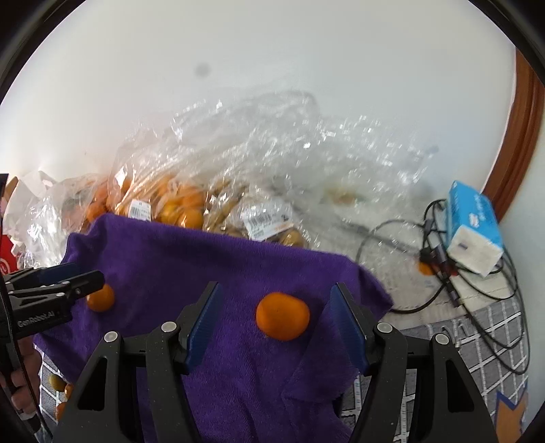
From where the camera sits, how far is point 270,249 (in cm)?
19.2

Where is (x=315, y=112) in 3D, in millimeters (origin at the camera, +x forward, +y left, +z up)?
(231, -50, 150)

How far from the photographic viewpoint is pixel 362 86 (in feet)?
0.697

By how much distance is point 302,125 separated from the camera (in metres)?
0.221

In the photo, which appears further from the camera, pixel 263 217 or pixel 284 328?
pixel 263 217

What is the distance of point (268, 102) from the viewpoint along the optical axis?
231 mm

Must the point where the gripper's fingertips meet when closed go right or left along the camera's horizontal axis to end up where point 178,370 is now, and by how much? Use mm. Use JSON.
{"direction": "left", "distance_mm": 34}

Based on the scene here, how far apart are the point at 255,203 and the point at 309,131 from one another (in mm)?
101

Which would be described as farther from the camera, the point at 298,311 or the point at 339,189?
the point at 339,189

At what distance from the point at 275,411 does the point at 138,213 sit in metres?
0.272

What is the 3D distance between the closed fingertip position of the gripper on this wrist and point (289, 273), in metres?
0.063

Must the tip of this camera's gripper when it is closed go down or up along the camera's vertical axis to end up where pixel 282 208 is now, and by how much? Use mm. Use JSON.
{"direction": "up", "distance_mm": 61}

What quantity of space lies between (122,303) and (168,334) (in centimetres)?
17.3

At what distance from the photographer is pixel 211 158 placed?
25.3 centimetres

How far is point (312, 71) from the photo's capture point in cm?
20.7

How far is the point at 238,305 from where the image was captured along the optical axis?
0.184 m

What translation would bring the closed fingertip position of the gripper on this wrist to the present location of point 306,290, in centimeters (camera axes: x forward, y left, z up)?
(5.6, -2.6, -1.7)

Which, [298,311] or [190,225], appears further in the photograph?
[190,225]

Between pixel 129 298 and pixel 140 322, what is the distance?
3.4cm

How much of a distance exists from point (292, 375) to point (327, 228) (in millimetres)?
151

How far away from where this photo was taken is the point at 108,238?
0.221 m

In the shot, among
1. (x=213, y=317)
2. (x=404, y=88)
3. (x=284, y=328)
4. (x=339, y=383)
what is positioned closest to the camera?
(x=213, y=317)

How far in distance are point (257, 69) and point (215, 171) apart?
0.151m

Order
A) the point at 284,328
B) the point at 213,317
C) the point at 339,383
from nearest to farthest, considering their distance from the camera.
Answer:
the point at 213,317 < the point at 339,383 < the point at 284,328

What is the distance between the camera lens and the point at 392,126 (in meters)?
0.243

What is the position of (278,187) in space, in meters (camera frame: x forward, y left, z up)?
(0.227, -0.003, 0.049)

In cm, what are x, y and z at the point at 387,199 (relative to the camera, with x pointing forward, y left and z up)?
(23.7, -14.1, 4.2)
